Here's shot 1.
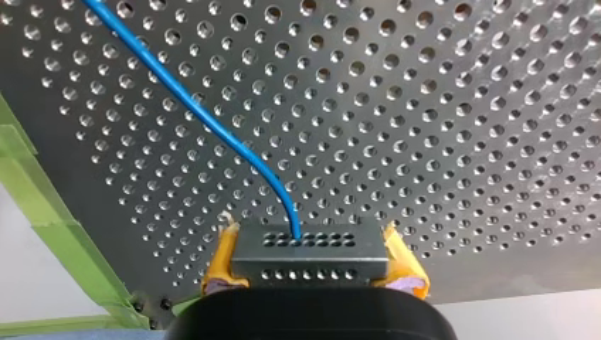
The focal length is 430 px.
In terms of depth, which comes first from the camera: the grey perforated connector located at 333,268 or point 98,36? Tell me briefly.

The closer one is the grey perforated connector located at 333,268.

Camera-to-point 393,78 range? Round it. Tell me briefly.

About 26 cm.

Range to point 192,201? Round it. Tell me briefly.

Approximately 33 cm.

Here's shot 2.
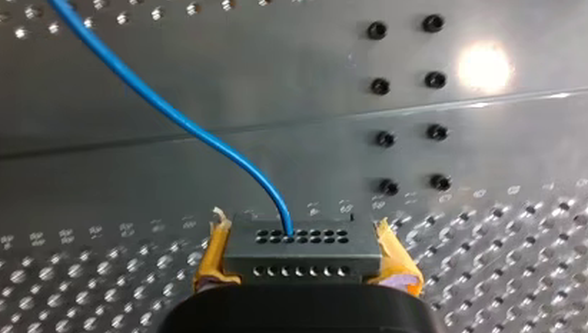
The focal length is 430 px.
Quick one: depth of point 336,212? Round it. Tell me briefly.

27 cm or so.

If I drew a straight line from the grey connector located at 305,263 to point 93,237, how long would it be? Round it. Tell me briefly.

My estimate is 21 cm.

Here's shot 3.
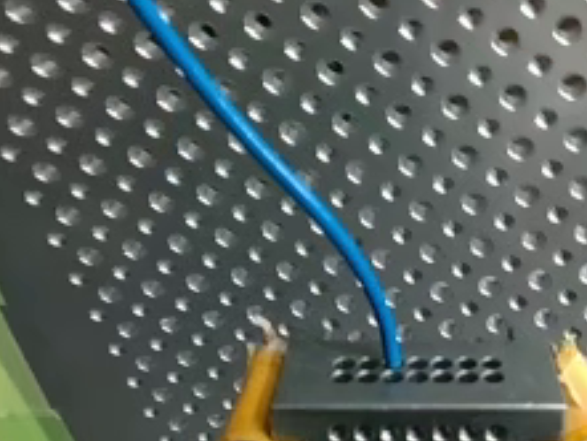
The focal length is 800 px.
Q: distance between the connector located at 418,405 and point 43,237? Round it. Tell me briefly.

27 cm or so.

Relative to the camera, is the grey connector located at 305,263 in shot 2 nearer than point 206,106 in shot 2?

Yes

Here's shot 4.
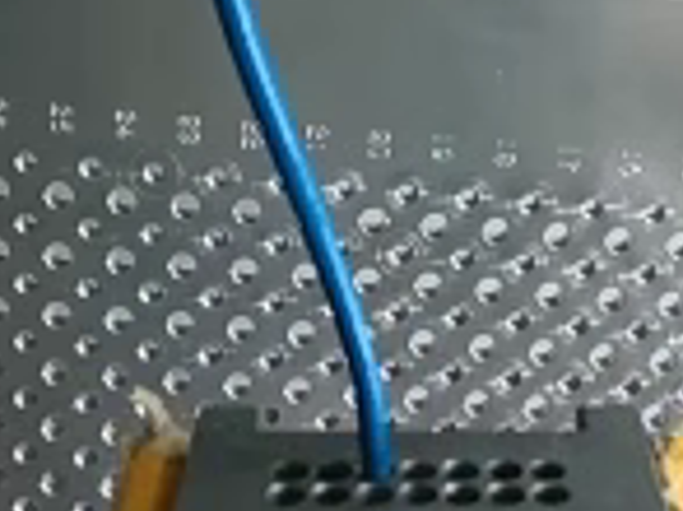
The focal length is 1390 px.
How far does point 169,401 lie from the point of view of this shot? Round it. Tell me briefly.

About 47 cm from the camera.

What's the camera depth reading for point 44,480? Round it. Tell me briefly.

About 48 cm.

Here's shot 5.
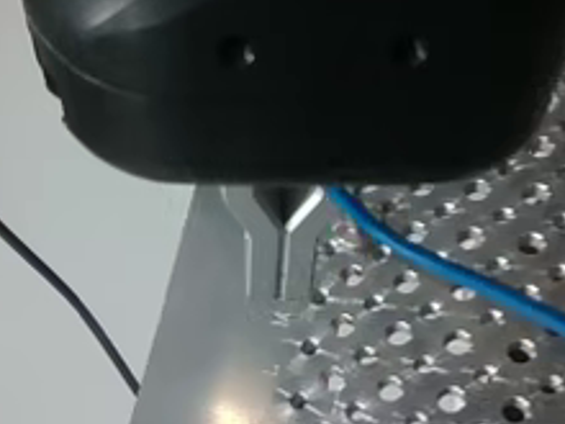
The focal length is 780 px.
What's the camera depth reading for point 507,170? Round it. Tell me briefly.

Approximately 30 cm.

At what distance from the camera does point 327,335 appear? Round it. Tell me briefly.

I'd estimate 28 cm.

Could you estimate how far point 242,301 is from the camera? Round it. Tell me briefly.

The camera is 30 cm from point 242,301.

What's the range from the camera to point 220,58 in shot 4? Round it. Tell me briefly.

I'd say 43 cm.

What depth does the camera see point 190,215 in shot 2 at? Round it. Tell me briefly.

Maybe 27 cm.

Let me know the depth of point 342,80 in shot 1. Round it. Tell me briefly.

About 26 cm.

